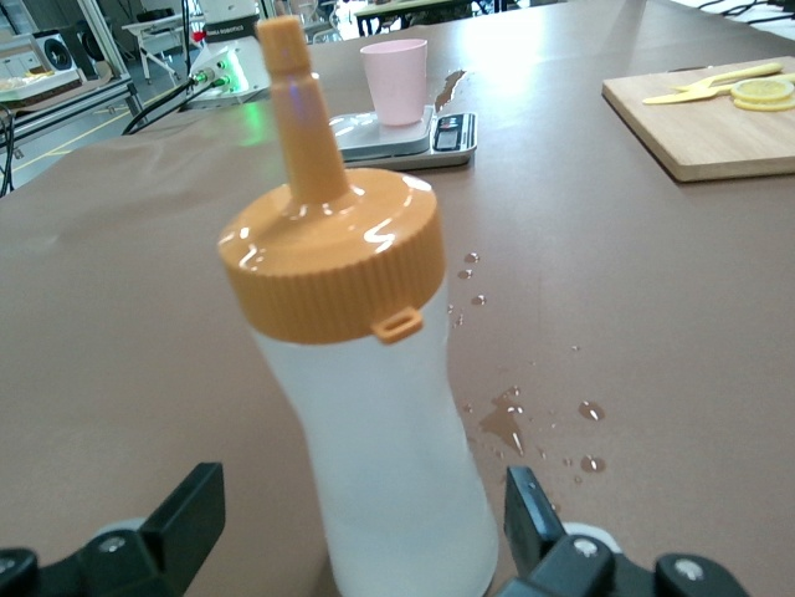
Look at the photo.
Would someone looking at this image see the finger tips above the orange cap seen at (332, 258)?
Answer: no
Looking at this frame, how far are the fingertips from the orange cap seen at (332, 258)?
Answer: around 97 millimetres
